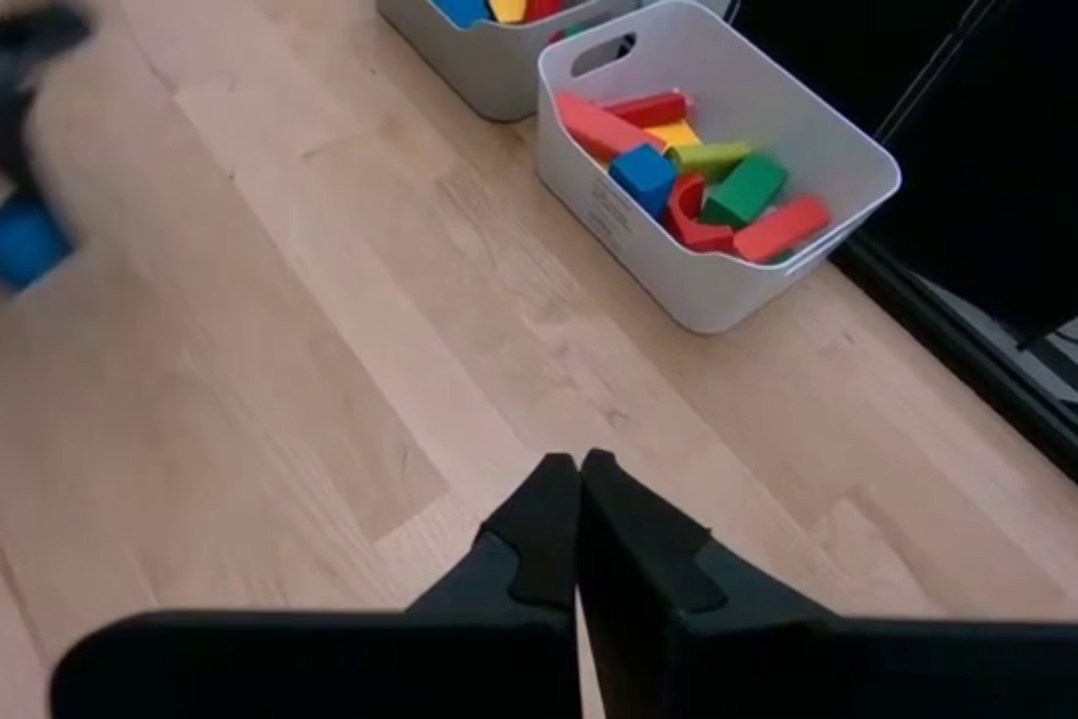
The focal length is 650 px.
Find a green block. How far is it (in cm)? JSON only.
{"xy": [739, 200], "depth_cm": 41.1}
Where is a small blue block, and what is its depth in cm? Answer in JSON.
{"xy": [645, 172], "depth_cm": 37.2}
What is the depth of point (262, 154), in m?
0.436
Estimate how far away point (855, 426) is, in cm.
38.1
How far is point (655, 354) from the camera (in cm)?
39.1
